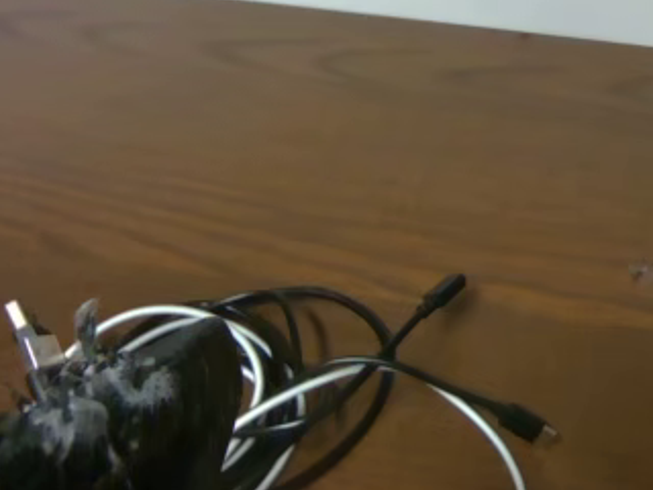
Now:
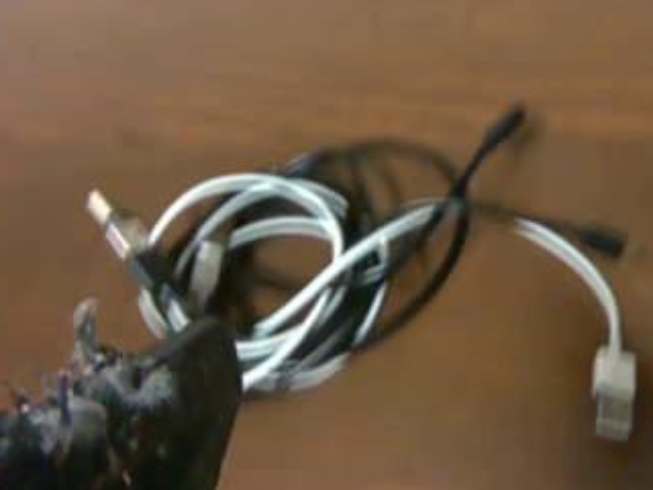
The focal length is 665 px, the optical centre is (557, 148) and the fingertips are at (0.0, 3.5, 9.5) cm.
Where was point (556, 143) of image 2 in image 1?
[487, 317]
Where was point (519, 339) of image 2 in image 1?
out of view
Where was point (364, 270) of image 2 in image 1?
[277, 424]
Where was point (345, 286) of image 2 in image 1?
[254, 439]
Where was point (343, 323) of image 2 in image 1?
[243, 479]
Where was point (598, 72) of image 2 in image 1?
[535, 254]
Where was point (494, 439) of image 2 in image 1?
out of view
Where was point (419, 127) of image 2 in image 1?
[356, 282]
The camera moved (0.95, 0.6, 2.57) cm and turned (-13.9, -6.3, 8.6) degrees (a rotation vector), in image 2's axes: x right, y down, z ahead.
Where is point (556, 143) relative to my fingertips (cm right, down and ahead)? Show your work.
In image 1: (487, 317)
Lens distortion: small
Corrected for the turn = (487, 317) rotated by (13.9, 6.3, -8.6) degrees = (575, 155)
Disparity in x = 575 − 556 = 19 px
Pixels from centre = 575 − 557 = 18 px
Depth = (focal length × move right − pixels from centre × move ahead) / disparity = (665 × 0.95 − 18 × 2.57) / 19 = (631.75 − 46.26) / 19 = 585.49 / 19 = 30.8 cm
Right of the camera = (x − centre x) × depth / focal length = (556 − 557) × 30.8 / 665 = 0.0 cm
Down from the camera = (y − centre y) × depth / focal length = (143 − 148) × 30.8 / 665 = -0.2 cm
From the fingertips = (right, down, depth) − fingertips = (0.0, -0.2, 30.8) − (0.0, 3.5, 9.5) = (0.0, -3.7, 21.3) cm
Between the fingers? no
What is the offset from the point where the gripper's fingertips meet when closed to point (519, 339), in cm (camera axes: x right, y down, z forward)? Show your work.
In image 1: out of view, so can't triangulate
Depth by eye ≈ 24.4 cm
Right of the camera = (x − centre x) × depth / focal length = (519 − 557) × 24.4 / 665 = -1.4 cm
Down from the camera = (y − centre y) × depth / focal length = (339 − 148) × 24.4 / 665 = 7.0 cm
From the fingertips = (right, down, depth) − fingertips = (-1.4, 7.0, 24.4) − (0.0, 3.5, 9.5) = (-1.4, 3.5, 14.9) cm
Between the fingers? no
